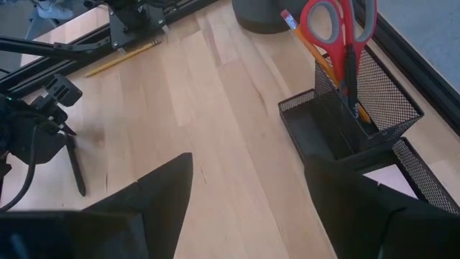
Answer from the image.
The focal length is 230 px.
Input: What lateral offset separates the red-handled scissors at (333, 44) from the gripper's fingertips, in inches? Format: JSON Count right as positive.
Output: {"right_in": 3.6}
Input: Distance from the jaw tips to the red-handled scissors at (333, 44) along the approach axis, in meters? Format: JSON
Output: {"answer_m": 0.149}
